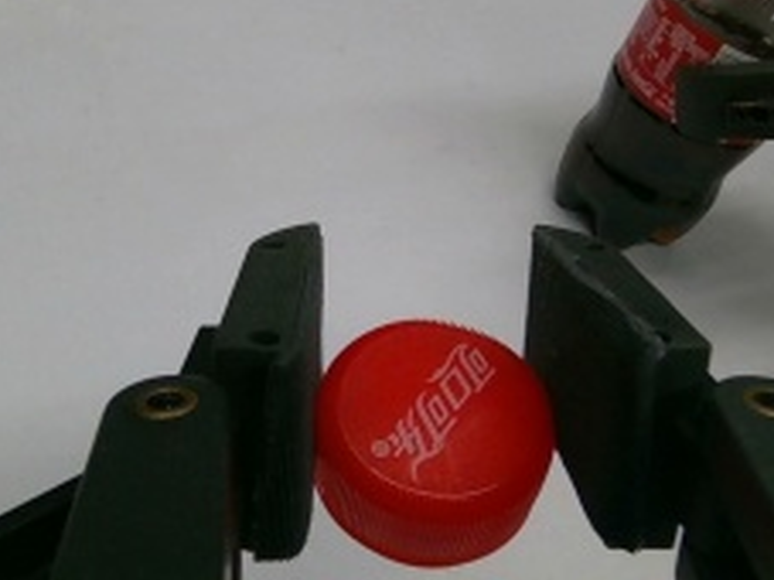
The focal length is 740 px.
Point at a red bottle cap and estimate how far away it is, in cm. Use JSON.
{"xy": [434, 441], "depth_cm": 8.9}
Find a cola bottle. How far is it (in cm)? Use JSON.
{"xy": [659, 52], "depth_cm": 25.4}
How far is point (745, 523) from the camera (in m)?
0.064
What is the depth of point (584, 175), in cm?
29.5
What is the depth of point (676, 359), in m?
0.077
